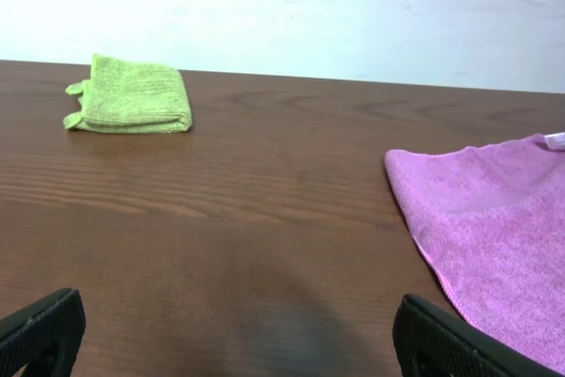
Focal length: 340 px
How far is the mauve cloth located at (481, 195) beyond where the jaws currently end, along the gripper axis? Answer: 9.8 in.
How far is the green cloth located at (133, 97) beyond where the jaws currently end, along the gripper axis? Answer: 14.5 in.
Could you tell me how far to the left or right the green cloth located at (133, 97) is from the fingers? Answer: Left 5.2 in.
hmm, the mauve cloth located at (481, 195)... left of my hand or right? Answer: Right.
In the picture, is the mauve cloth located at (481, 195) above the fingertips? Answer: Yes.
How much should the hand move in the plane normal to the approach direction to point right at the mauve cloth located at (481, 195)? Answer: Right 10.3 in, then down 3.6 in.
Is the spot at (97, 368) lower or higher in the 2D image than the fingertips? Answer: Lower.
